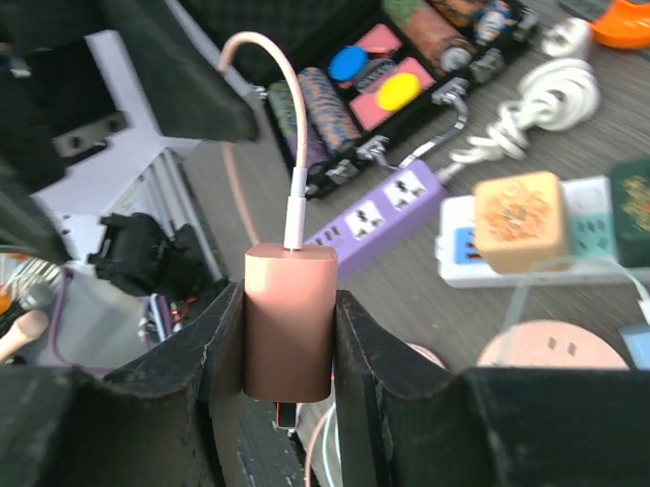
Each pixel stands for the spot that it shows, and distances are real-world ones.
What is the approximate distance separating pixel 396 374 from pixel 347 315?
37 mm

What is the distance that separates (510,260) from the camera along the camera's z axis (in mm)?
321

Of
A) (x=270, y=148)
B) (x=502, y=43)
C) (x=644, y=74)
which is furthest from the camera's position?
(x=270, y=148)

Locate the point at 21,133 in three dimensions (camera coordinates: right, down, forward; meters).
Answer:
(-0.127, -0.046, 0.175)

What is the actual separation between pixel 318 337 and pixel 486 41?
1.470 feet

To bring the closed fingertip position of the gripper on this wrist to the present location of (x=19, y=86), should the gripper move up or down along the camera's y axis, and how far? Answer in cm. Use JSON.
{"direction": "up", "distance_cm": 8.2}

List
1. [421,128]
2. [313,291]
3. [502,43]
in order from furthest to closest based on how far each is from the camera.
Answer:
[421,128], [502,43], [313,291]

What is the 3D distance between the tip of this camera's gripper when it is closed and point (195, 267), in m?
0.46

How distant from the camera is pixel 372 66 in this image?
21.40 inches

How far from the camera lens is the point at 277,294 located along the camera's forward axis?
121 millimetres

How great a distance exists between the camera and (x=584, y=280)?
34.4cm

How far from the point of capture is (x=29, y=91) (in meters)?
0.18

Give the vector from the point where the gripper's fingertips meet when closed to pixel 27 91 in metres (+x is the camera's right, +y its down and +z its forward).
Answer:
(-0.112, -0.081, 0.026)

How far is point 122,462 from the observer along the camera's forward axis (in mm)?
44

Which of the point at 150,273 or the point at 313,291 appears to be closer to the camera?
the point at 313,291

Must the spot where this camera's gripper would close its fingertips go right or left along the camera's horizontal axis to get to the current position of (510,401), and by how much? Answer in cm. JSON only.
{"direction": "right", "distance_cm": 2.6}

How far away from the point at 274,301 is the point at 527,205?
0.802ft

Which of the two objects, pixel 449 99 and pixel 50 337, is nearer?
pixel 449 99

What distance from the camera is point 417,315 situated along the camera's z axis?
415mm

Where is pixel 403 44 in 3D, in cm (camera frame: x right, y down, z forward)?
(9.4, -24.0, 53.2)

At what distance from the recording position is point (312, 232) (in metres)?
0.53

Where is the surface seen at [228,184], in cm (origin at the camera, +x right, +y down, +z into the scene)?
(-14.7, -8.9, 65.5)

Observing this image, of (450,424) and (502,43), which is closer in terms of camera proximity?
(450,424)

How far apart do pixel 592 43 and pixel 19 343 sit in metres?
0.95

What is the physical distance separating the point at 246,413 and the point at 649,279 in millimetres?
385

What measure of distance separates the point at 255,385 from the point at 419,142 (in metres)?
0.42

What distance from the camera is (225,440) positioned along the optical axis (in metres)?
0.09
